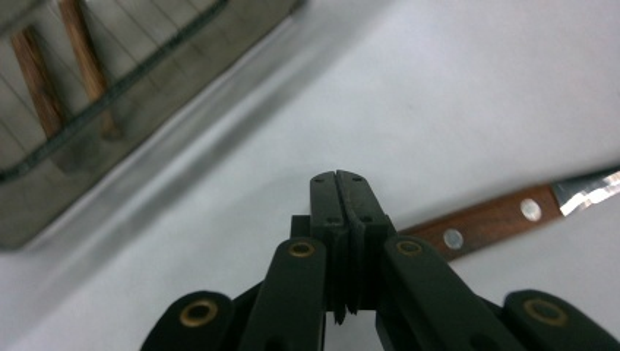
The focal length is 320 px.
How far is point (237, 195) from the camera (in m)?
0.114
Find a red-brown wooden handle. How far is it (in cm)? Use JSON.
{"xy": [489, 223], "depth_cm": 10.4}
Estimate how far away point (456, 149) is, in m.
0.114
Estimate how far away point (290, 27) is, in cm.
12.4
